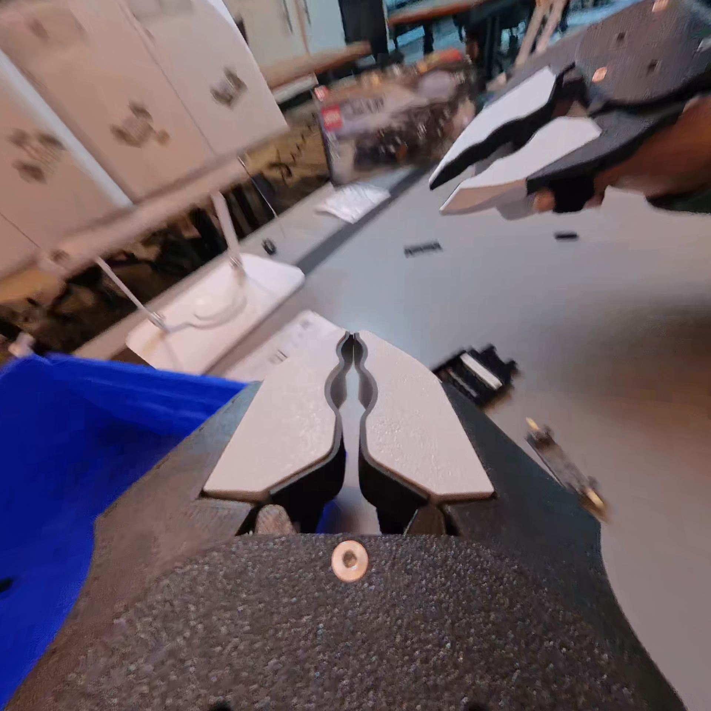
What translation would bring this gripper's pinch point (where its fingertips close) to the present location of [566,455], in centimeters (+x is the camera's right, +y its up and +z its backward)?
(15.7, -8.4, -7.8)

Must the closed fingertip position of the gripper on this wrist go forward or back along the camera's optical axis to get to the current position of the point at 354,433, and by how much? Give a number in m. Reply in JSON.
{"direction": "forward", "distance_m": 0.122}

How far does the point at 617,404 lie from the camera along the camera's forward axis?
0.777ft

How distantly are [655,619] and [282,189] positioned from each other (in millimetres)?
2949

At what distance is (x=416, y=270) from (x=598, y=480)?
0.29 m

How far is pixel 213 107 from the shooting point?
0.28 metres

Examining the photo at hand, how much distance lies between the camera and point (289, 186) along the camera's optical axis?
2.54 m

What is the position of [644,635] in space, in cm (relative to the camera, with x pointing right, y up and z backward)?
(15.4, -15.0, -16.0)

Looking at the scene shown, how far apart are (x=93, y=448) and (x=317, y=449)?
36.1 cm

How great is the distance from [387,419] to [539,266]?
36.4cm

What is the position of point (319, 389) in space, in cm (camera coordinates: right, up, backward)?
(-1.1, -1.0, -9.1)

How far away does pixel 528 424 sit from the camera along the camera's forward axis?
0.789ft

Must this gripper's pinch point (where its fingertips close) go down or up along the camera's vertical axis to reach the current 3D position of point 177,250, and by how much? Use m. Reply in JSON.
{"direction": "up", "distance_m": 0.659}

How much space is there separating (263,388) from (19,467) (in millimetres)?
331

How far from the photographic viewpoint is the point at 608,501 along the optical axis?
0.20m

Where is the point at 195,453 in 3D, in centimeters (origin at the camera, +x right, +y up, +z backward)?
(-3.8, -2.3, -7.0)

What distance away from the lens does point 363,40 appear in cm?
310.3

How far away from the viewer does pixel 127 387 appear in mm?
247

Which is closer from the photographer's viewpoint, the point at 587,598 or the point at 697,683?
the point at 587,598

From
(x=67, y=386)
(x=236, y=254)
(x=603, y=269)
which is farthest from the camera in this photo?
(x=236, y=254)

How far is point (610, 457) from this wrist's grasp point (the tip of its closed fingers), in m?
0.21

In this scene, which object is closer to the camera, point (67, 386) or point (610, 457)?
point (610, 457)

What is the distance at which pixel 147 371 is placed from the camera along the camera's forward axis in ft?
0.71

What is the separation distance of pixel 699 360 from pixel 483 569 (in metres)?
0.33

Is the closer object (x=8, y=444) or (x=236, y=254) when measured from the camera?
(x=8, y=444)

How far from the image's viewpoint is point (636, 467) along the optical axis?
0.21 metres

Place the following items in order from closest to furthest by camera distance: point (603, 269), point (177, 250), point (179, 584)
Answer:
point (179, 584)
point (603, 269)
point (177, 250)
